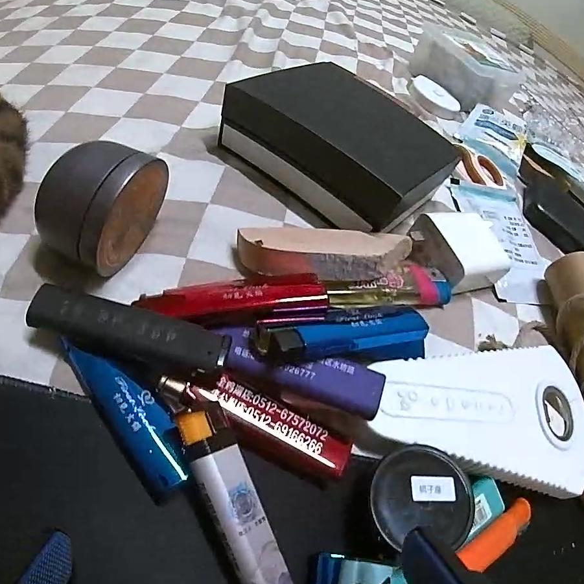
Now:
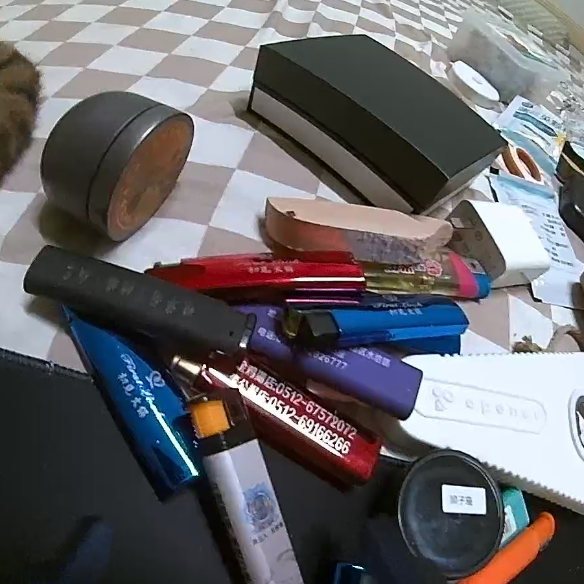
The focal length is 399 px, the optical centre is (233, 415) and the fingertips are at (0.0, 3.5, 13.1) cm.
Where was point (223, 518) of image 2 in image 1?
[211, 515]
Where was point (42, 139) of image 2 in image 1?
[33, 184]
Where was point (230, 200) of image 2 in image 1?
[205, 233]
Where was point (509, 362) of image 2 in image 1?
[472, 360]
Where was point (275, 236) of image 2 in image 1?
[247, 263]
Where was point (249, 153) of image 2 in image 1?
[220, 187]
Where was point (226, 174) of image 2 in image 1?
[200, 208]
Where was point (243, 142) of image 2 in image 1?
[215, 177]
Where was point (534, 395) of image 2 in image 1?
[500, 389]
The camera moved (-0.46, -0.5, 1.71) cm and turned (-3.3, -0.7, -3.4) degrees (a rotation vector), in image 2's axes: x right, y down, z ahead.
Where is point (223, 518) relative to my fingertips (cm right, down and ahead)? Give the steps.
In image 1: (211, 515)
Lens distortion: small
With the camera's turn undone = (211, 515) rotated by (3.3, 0.7, 3.4) degrees = (211, 490)
Shift in y = 490 - 518 = -28 px
Pixels from centre = 490 - 415 = 75 px
Depth = (focal length * move down - pixels from centre * move ahead) / shift = (399 * (-0.5) - 75 * 1.71) / (-28) = (-199.5 - 128.25) / (-28) = -327.75 / (-28) = 11.7 cm
Right of the camera = (x - centre x) * depth / focal length = (223 - 233) * 11.7 / 399 = -0.3 cm
Down from the camera = (y - centre y) * depth / focal length = (518 - 415) * 11.7 / 399 = 3.0 cm
Offset = (right, down, depth) - fingertips = (-0.3, 3.0, 11.7) - (0.0, 3.5, 13.1) = (-0.3, -0.5, -1.4) cm
Between the fingers? yes
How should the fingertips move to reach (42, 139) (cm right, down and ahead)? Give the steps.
In image 1: (33, 184)
Lens distortion: too large to triangulate
Estimated depth: about 14.1 cm
Right of the camera: about -9.2 cm
Down from the camera: about -13.3 cm
Offset = (right, down, depth) - fingertips = (-9.2, -13.3, 14.1) - (0.0, 3.5, 13.1) = (-9.2, -16.8, 1.0) cm
Between the fingers? no
